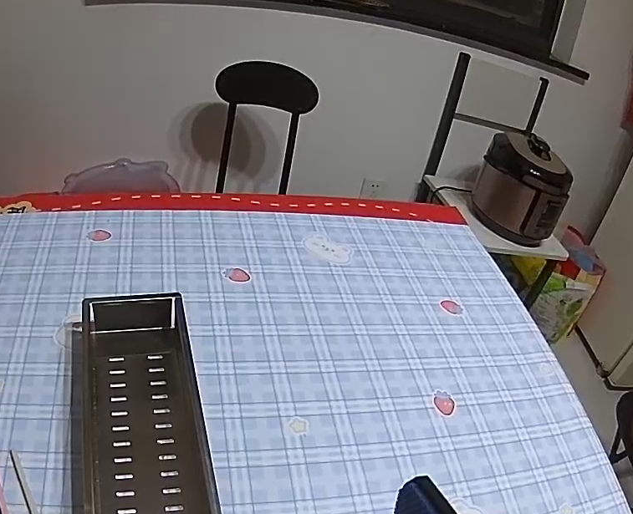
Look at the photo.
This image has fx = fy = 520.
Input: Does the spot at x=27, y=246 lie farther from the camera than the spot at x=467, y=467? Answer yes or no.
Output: Yes
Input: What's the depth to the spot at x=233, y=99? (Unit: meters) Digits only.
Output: 1.2
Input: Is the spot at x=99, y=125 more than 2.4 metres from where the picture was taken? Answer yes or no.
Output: No
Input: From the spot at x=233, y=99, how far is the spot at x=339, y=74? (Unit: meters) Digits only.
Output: 0.4
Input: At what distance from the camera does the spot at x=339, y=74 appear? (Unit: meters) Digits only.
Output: 1.4
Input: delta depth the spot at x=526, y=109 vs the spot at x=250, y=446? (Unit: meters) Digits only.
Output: 1.2
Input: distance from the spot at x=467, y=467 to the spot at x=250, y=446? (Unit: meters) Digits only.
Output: 0.2
